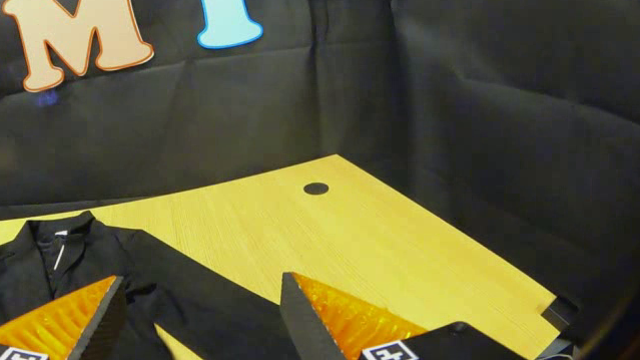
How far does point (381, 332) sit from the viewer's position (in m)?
0.105

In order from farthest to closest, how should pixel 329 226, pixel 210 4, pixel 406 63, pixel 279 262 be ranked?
pixel 406 63 → pixel 210 4 → pixel 329 226 → pixel 279 262

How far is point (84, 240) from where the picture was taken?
44.7 centimetres

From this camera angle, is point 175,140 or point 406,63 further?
point 406,63

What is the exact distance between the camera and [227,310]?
36.8 cm

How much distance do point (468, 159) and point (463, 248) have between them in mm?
498

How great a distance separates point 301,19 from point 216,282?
698 mm

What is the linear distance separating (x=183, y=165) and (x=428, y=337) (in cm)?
78.7

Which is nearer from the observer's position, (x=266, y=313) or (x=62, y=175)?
(x=266, y=313)

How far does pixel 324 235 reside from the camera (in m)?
0.525

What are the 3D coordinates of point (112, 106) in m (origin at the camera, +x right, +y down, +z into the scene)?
(-0.485, -0.204, 0.660)

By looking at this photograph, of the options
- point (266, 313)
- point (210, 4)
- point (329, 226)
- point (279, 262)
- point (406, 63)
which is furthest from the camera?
point (406, 63)

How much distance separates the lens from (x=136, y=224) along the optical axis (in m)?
0.543

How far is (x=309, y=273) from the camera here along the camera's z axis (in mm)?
438

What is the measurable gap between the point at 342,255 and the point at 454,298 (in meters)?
0.185

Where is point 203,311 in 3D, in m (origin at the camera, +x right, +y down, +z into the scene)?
(-0.129, 0.187, 0.363)

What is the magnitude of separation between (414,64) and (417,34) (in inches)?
3.87

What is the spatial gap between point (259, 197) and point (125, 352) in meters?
0.427

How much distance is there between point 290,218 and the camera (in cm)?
57.3

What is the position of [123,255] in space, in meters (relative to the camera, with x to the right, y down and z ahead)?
(-0.289, 0.138, 0.429)

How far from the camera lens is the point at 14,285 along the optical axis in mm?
315

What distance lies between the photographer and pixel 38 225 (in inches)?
18.63

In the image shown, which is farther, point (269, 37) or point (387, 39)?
point (387, 39)
